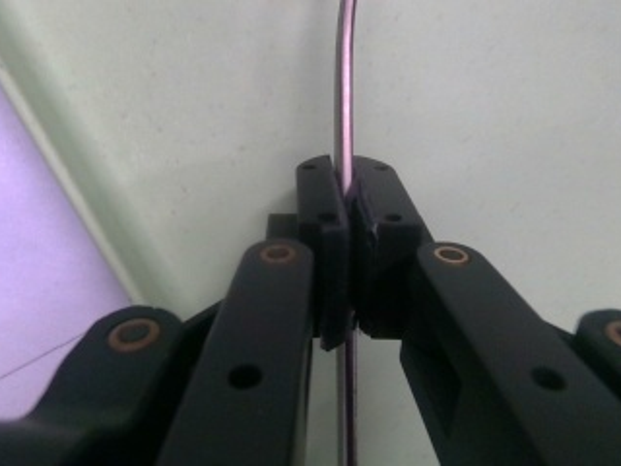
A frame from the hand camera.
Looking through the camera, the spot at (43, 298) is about 10cm away.
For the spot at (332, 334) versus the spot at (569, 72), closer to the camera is the spot at (332, 334).
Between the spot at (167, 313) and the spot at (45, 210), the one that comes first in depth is the spot at (167, 313).
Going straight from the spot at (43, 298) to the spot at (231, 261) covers 5cm.
